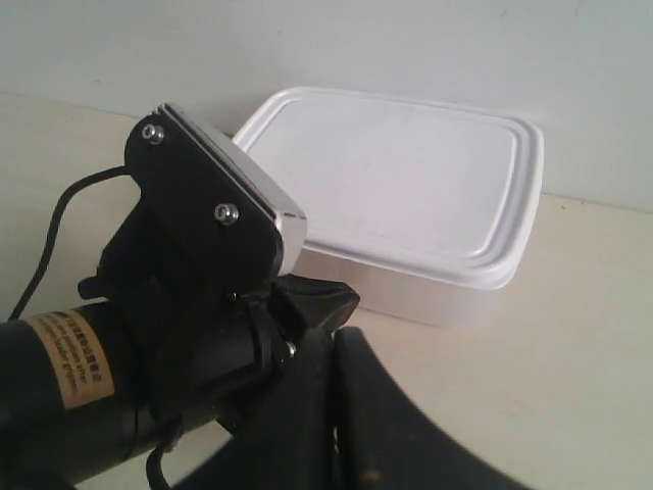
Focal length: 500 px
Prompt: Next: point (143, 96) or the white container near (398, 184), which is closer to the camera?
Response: Closer: the white container near (398, 184)

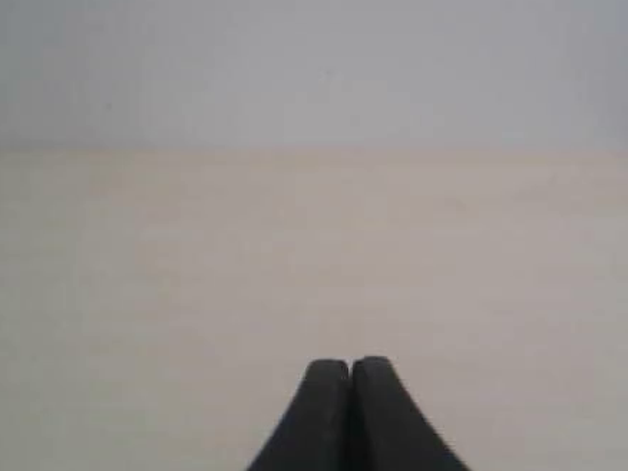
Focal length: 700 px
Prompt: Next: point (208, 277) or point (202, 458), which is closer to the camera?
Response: Closer: point (202, 458)

